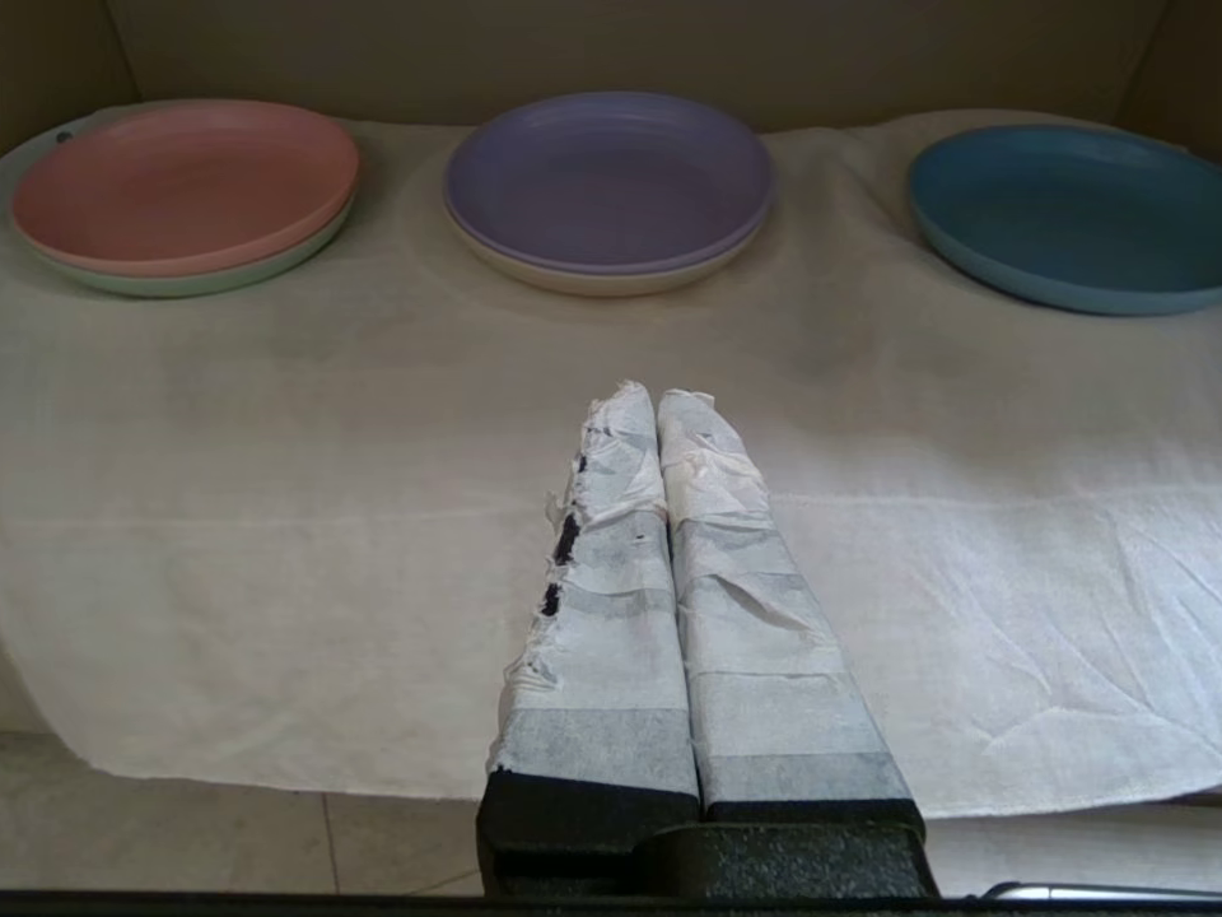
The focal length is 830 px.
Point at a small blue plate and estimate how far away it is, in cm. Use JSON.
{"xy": [1085, 218], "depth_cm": 48.9}
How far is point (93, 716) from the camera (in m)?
0.414
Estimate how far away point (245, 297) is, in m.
0.425
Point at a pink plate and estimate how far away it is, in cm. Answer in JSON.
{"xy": [196, 186], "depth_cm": 48.7}
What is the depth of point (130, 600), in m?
0.396
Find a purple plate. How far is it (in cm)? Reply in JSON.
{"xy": [610, 182], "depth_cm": 50.3}
